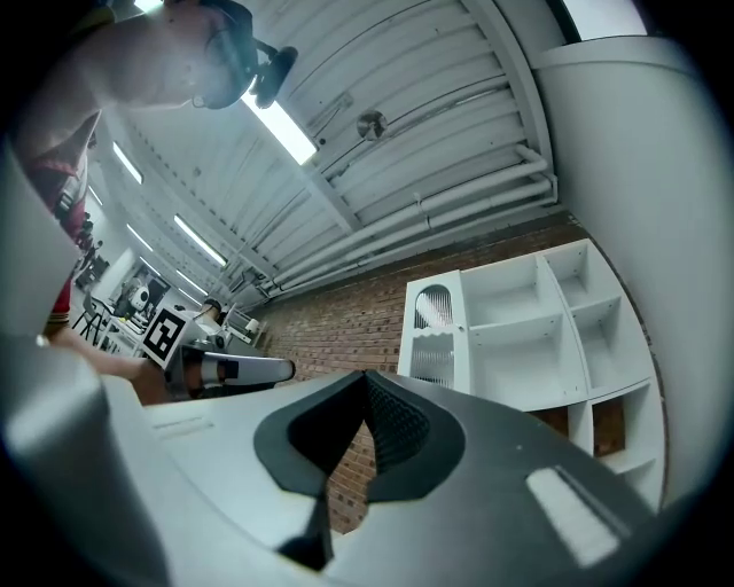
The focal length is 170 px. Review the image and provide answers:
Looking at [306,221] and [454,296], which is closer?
[454,296]

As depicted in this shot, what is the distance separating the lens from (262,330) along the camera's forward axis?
2.618 meters

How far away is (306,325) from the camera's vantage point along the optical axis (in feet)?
6.512

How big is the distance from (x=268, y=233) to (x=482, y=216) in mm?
2600

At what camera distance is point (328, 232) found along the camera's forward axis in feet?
6.824

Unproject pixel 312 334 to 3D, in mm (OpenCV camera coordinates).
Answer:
(-604, 511, 1805)

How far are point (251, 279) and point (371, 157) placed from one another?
3.025m

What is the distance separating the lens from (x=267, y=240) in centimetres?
239.4

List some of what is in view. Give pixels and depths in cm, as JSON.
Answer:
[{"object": "cabinet door", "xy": [434, 334], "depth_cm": 71.6}]

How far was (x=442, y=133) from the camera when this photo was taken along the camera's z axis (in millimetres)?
1043

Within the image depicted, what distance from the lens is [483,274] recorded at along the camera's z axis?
80.1 centimetres

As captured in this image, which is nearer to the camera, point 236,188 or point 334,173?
point 334,173

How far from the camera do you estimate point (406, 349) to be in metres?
0.752

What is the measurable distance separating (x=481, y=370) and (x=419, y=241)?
3.655 feet

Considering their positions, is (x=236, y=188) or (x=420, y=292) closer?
(x=420, y=292)

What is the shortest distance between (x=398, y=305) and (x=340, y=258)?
0.866 m

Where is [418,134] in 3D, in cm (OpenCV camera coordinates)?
(40.2, -122.9, 110.0)

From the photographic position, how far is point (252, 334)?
7.287 ft
